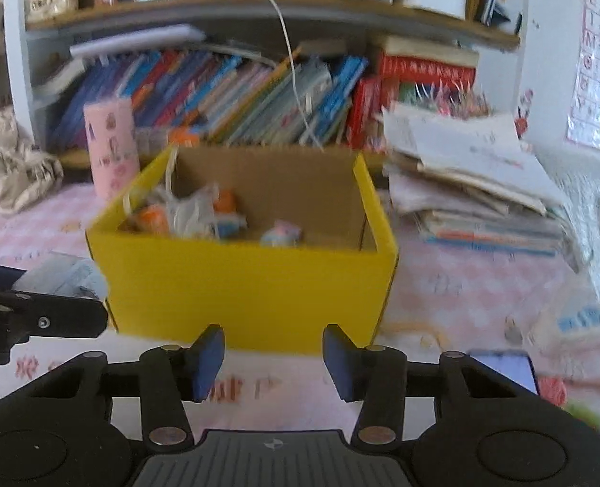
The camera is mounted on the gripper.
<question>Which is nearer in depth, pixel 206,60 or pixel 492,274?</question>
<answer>Pixel 492,274.</answer>
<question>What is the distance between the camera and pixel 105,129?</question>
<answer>46.9 cm.</answer>
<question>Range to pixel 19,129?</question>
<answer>50.6 cm.</answer>
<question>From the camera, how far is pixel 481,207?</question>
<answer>45.9 cm.</answer>
